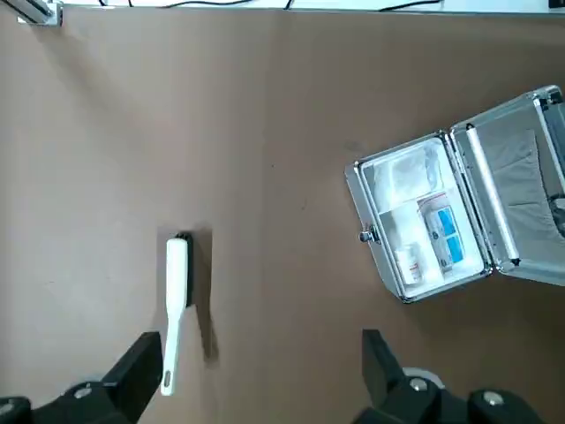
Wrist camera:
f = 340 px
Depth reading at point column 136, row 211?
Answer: ~677 mm
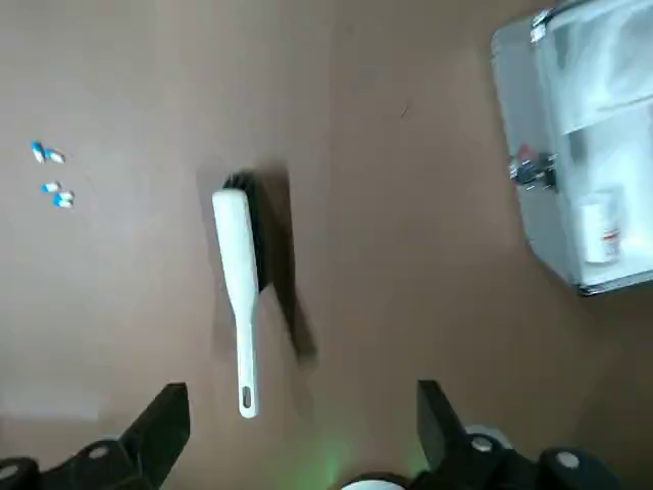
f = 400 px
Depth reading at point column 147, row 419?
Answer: ~113 mm
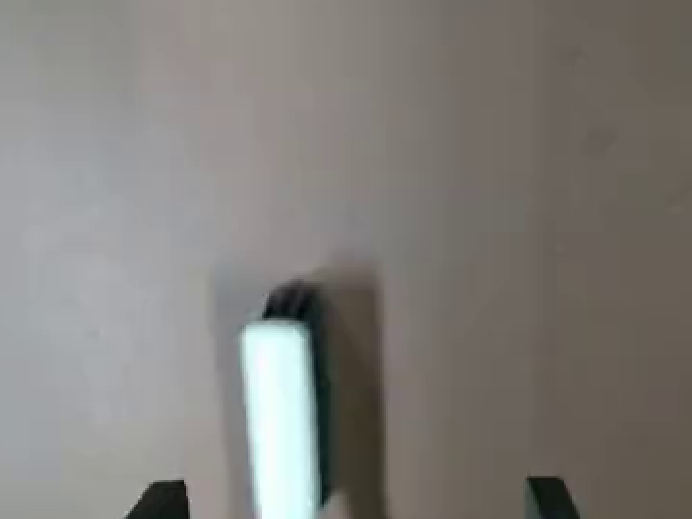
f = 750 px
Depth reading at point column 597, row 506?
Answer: ~461 mm
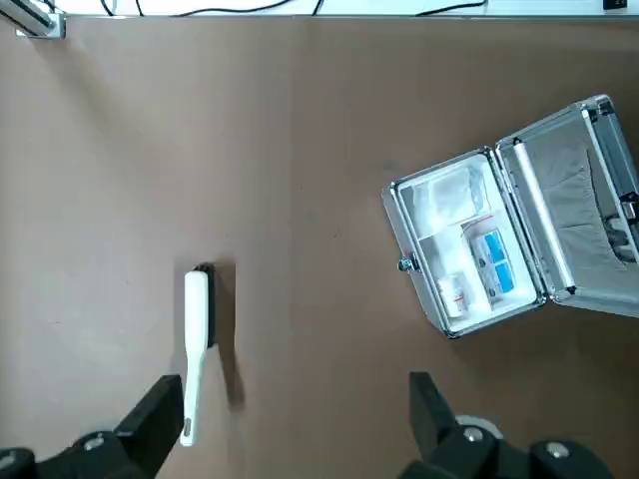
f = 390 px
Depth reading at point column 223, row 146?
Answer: ~683 mm
